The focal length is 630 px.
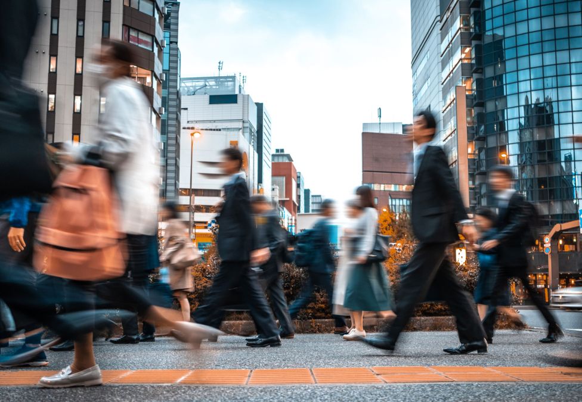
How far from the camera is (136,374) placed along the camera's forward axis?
4090mm

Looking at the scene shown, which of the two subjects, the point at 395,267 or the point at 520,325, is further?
the point at 395,267

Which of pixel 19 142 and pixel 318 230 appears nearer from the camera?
pixel 19 142

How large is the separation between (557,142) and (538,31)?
1162 cm

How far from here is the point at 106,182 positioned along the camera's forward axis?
313 cm

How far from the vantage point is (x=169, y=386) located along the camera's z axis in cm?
356

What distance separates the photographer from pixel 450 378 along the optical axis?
385 centimetres

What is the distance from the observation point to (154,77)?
53.1m

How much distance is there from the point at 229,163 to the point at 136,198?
8.06 ft

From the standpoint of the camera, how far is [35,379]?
391cm

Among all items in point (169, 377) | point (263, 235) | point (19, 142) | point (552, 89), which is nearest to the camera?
point (19, 142)

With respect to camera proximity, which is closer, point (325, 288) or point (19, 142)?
point (19, 142)

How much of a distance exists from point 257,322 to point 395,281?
431 cm

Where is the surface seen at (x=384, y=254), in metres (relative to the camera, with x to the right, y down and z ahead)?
(1.07, 0.61, 7.17)

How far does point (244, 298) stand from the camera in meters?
6.42

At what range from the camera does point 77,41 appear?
1944 inches

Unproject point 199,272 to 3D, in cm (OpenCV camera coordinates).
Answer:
(-150, 117, 1023)

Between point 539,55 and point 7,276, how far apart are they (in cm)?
6781

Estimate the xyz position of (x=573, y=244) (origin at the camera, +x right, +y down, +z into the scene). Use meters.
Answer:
(27.12, 4.17, 59.91)

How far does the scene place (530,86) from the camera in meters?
63.1

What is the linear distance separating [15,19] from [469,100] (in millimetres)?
69370

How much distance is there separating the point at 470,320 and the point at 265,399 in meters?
2.62

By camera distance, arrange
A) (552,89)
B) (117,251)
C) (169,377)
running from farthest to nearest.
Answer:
1. (552,89)
2. (169,377)
3. (117,251)
